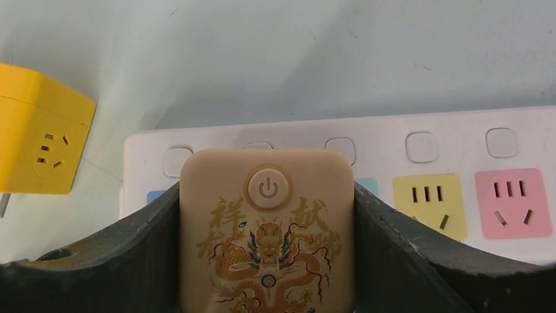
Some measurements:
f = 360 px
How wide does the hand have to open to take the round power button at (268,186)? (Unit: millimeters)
13 millimeters

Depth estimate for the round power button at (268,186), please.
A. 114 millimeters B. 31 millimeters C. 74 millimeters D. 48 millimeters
A

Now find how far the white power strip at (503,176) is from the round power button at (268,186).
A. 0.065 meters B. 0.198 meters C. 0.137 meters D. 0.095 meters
C

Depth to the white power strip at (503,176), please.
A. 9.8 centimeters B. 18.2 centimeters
B

